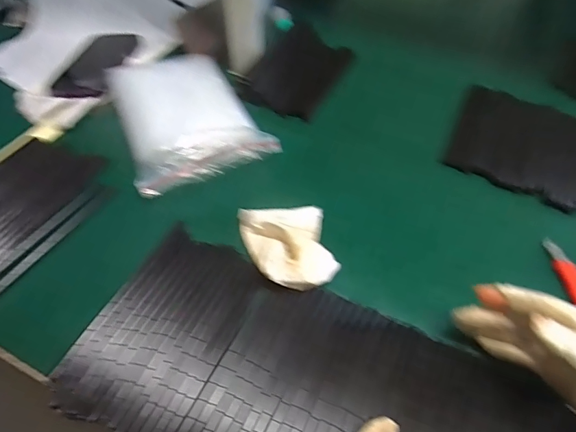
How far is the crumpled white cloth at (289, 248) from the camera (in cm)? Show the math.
Opposite edges: (238, 210), (339, 269)
Real span: about 10.8 cm
Span in the image = sqrt((339 - 238)^2 + (269 - 210)^2) = 117 px
Focal length: about 410 px
Distance from the camera = focal length * real span / span in the image = 410 * 10.8 / 117 = 37.8 cm
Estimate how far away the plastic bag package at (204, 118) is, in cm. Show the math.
Opposite edges: (133, 184), (281, 145)
Real span: about 18.3 cm
Span in the image = sqrt((281 - 133)^2 + (184 - 145)^2) = 153 px
Distance from the camera = focal length * real span / span in the image = 410 * 18.3 / 153 = 49.0 cm
